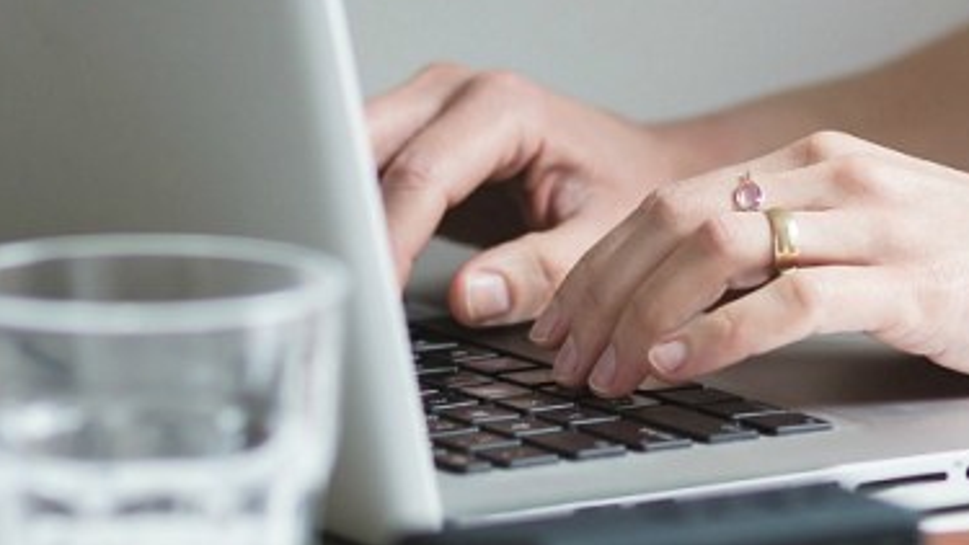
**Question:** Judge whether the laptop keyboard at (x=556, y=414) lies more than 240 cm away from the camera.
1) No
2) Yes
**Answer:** 1

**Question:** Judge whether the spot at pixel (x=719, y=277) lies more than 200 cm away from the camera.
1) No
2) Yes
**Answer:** 1

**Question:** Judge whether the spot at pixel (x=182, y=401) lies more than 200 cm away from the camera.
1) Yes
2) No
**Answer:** 2

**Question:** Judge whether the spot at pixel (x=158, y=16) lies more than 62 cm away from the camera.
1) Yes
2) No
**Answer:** 1

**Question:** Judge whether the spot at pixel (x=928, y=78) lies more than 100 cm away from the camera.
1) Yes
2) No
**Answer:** 1

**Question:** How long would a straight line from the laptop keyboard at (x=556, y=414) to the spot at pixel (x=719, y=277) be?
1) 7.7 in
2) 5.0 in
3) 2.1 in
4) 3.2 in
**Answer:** 3

